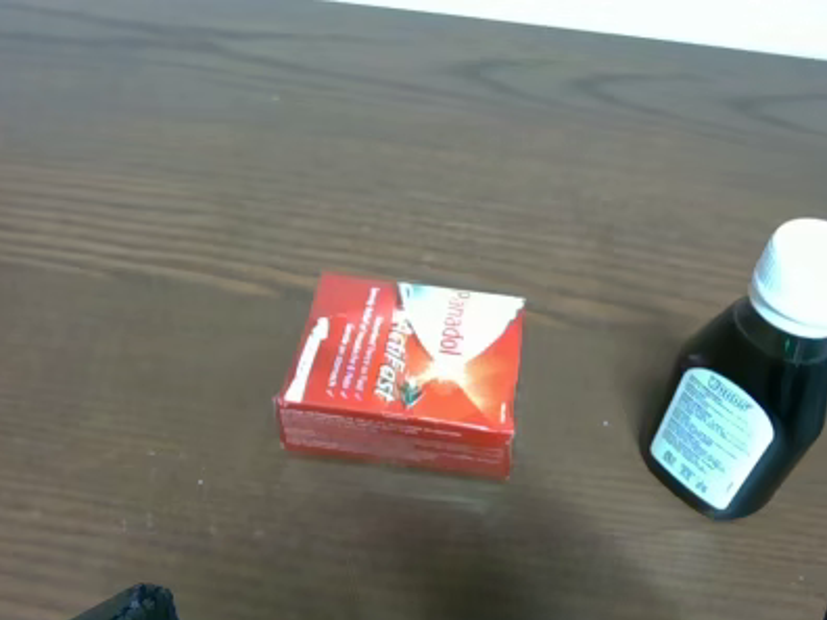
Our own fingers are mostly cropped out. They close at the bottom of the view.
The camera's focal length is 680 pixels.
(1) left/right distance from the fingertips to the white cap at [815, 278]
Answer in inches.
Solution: That's 3.5 inches right.
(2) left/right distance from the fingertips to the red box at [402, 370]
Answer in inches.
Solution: That's 1.2 inches left.
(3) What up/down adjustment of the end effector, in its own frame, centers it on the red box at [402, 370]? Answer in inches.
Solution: Move 1.4 inches down.
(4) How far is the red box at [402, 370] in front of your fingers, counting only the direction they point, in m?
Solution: About 0.154 meters.
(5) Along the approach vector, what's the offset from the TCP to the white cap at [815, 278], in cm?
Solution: Around 10.5 centimeters forward.
